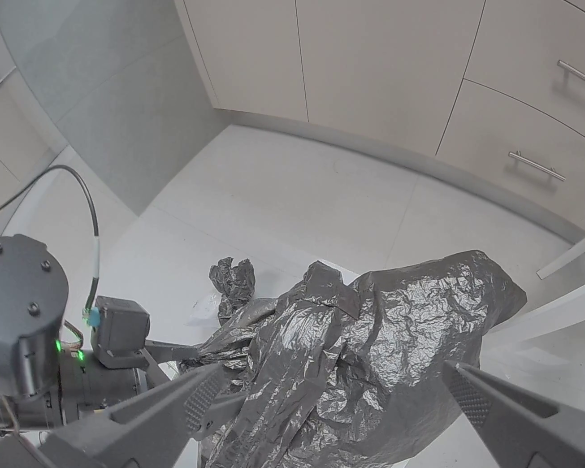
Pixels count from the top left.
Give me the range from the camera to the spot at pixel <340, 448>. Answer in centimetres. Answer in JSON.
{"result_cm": 14.3}
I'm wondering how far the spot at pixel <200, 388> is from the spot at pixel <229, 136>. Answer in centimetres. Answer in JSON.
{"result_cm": 95.5}
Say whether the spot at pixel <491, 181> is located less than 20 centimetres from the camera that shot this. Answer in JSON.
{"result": false}
